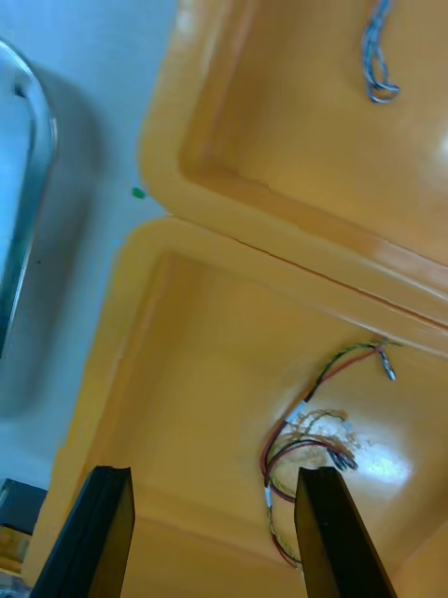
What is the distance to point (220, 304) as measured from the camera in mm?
240

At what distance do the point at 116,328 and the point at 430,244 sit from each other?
0.186 m

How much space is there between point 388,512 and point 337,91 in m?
0.325

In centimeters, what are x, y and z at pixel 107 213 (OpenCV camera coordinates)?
(-6.6, -5.2, 22.3)

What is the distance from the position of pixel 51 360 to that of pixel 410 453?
11.05 inches

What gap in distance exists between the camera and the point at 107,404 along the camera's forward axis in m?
0.203

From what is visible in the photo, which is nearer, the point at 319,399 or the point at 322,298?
the point at 322,298

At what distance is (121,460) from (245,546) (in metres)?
0.145

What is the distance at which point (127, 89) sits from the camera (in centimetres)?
19.5

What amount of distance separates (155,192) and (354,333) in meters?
0.163

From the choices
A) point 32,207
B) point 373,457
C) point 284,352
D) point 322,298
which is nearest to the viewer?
point 322,298

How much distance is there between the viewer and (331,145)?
19.9cm

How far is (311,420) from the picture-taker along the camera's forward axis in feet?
0.895

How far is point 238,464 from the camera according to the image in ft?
0.969

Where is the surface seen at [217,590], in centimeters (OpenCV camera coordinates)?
(0.1, 24.4, 30.4)

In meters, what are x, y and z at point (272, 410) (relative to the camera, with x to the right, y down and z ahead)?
(0.041, 0.082, 0.272)

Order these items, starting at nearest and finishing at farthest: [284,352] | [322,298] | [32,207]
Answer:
[322,298]
[32,207]
[284,352]

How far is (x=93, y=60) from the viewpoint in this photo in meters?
0.190

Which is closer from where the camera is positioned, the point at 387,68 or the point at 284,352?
the point at 387,68

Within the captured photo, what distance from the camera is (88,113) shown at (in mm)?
201

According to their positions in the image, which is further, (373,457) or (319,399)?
(373,457)

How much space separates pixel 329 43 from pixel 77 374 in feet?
0.849

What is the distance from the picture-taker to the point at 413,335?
6.78 inches
